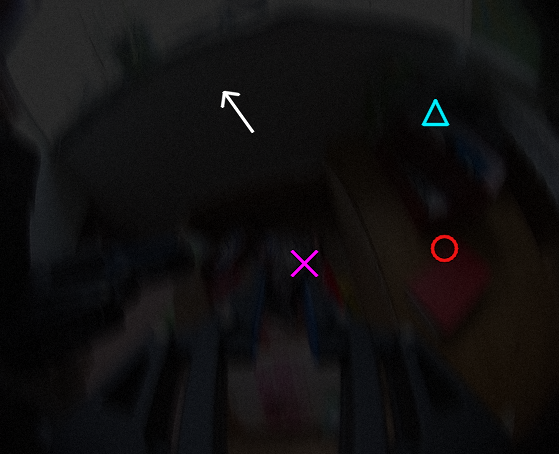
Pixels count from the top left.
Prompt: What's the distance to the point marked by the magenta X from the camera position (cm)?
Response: 11.3 centimeters

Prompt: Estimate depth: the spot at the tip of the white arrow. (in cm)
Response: 50.2 centimeters

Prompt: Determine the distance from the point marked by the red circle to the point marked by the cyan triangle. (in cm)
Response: 39.4 centimeters

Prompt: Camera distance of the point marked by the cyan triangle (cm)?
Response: 45.5 centimeters

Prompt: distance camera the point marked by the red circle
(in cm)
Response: 43.7 centimeters

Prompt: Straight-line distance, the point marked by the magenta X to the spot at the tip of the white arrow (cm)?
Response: 56.6 centimeters

